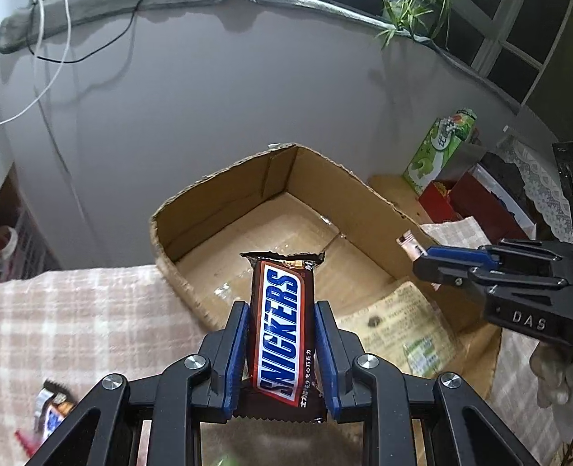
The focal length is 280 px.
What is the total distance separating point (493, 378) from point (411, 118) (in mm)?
706

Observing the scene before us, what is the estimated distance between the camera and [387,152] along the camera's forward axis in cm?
75.5

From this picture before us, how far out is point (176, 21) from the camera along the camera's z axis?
0.33 meters

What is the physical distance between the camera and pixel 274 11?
37.0 cm

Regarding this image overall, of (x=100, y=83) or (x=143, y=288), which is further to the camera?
(x=100, y=83)

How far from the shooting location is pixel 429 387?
67 millimetres

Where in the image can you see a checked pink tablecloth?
(38, 322)

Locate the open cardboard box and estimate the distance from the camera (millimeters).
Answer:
[214, 200], 212 millimeters

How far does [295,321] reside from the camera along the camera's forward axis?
0.336 feet

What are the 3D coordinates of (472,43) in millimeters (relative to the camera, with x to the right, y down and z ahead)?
(1244, -1266, 1213)

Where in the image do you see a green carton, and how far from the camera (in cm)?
[440, 150], 70.6 cm

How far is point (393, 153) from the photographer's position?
2.523 feet

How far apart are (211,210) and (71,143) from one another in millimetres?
455

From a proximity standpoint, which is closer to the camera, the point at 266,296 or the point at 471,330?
the point at 266,296

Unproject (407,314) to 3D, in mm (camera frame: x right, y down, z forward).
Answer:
(91, 61, 190)

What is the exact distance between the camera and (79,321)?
0.16 meters

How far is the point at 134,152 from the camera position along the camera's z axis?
0.50 m

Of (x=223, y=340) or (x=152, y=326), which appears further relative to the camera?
(x=152, y=326)

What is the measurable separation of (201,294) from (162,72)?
1.370ft

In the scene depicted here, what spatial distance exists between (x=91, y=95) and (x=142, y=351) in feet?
1.54
